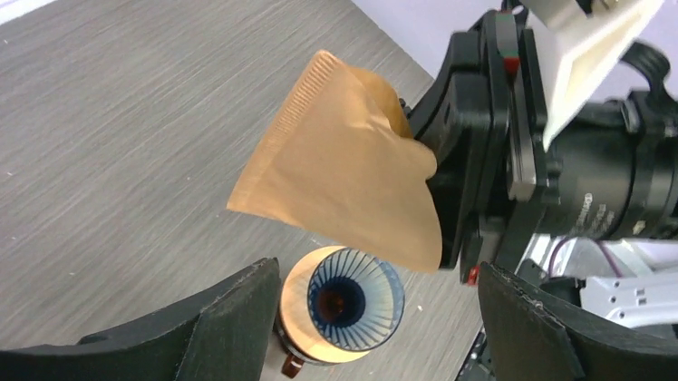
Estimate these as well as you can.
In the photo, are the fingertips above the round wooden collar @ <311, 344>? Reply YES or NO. YES
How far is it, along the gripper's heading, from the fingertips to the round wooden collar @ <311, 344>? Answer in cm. 7.1 centimetres
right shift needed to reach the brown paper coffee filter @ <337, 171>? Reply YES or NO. NO
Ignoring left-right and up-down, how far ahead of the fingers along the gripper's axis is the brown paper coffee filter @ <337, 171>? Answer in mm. 34 millimetres
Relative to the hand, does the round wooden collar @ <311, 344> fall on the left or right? left
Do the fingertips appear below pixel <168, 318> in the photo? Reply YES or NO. NO
